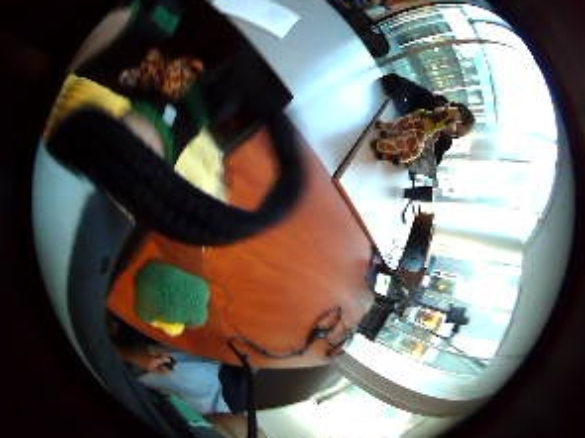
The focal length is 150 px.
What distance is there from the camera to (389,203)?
0.607 metres

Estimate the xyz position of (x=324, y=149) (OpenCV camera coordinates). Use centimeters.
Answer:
(8.7, -19.2, 38.0)

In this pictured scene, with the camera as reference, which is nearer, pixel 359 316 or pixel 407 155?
pixel 407 155

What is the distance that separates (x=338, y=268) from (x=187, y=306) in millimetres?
444

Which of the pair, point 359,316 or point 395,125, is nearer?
point 395,125

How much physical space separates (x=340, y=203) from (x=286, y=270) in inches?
9.91

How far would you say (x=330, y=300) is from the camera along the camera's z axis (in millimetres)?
504

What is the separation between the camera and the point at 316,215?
0.397m

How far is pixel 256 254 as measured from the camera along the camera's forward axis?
318 mm

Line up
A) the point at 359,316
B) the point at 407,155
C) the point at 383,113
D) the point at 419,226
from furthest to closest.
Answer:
the point at 419,226 > the point at 359,316 > the point at 383,113 > the point at 407,155

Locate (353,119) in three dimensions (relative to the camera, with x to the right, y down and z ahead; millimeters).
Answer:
(215, -348, 431)

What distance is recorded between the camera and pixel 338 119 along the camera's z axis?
392 millimetres

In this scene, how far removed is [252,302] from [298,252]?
0.166 m

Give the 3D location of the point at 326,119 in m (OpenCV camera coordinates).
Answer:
(0.095, -0.286, 0.368)

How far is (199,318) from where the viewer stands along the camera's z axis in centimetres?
19.9

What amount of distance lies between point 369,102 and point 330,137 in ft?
1.157

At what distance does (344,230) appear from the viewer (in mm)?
477

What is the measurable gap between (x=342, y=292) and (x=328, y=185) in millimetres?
419

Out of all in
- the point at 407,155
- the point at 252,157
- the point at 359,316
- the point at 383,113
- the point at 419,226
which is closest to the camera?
the point at 252,157

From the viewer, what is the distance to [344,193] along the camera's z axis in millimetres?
431

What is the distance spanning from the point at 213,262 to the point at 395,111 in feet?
3.398

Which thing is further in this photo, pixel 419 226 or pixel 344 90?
pixel 419 226

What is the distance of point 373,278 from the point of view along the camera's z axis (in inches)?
26.96
